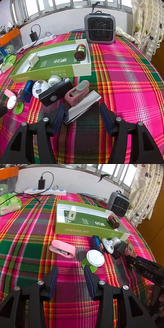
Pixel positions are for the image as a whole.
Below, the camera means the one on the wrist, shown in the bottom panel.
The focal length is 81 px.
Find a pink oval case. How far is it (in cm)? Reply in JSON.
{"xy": [62, 249], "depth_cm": 14.2}
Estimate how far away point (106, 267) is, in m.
0.162
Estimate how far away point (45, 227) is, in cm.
20.1
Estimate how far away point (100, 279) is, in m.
0.141
